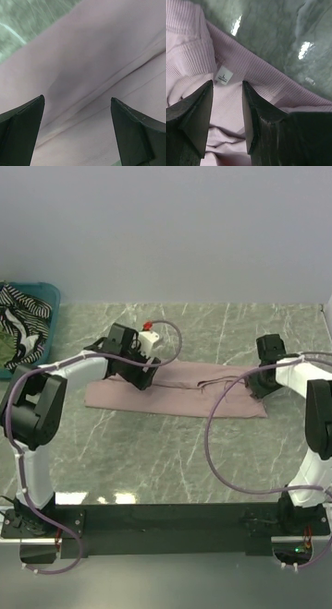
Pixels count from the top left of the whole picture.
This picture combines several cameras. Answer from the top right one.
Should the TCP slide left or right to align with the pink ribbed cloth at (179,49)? Left.
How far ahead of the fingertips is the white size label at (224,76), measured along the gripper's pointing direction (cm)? 0.8 cm.
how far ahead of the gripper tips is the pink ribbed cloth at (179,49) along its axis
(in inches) 0.3 in.
